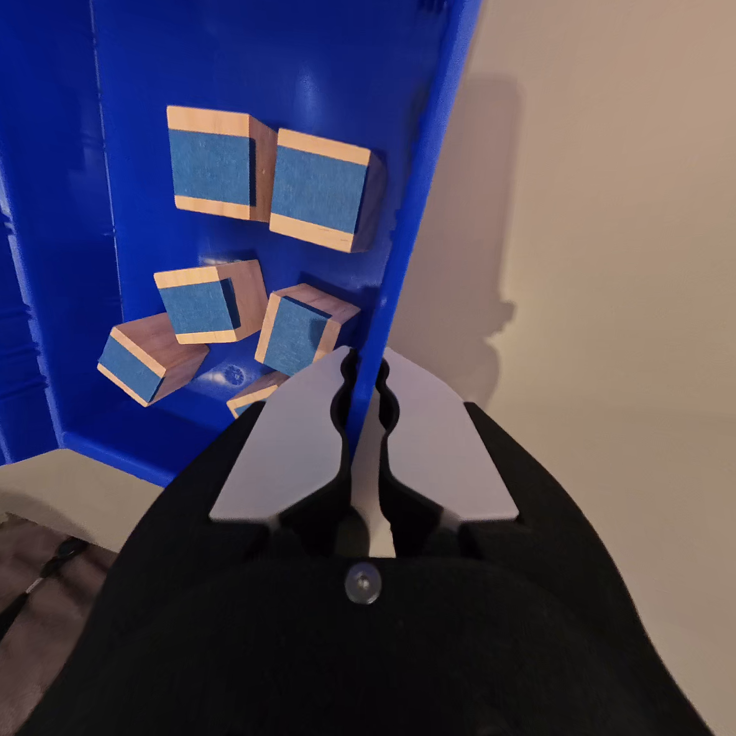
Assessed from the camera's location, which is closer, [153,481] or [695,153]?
[695,153]

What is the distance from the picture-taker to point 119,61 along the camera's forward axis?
0.16 m

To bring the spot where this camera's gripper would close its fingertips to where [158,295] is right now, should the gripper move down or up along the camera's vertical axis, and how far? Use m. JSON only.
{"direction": "up", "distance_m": 0.042}

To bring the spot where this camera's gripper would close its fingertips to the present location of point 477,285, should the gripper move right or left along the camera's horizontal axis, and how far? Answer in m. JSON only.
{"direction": "right", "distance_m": 0.059}

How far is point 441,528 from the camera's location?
0.06 metres

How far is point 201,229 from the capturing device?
0.18 meters

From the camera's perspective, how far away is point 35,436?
0.19 metres

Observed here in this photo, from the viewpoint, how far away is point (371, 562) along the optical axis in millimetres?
53

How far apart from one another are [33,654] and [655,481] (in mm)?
553

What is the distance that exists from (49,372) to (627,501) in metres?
0.36

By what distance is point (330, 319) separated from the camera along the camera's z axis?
144 millimetres

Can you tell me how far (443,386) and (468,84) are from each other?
0.442 feet

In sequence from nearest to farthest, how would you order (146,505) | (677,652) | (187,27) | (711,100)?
1. (711,100)
2. (187,27)
3. (677,652)
4. (146,505)

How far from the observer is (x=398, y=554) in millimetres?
245

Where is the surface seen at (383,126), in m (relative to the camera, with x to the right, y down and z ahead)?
(0.007, -0.111, 0.142)

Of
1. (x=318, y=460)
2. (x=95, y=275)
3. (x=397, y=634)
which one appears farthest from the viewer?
(x=95, y=275)

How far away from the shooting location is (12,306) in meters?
0.16

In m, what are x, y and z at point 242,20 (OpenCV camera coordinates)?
(-0.057, -0.158, 0.141)

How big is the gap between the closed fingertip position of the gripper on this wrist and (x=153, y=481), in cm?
16.8

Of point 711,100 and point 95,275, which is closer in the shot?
point 711,100

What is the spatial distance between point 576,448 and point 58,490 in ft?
1.63

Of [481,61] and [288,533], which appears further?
[481,61]

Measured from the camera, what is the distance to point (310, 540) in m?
0.07

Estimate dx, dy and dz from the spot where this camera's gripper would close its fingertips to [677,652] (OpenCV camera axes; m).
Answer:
(0.228, 0.215, 0.081)

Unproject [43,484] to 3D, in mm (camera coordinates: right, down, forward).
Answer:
(-357, 128, 340)

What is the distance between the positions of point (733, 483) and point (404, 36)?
0.919 feet

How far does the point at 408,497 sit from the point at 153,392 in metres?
0.18
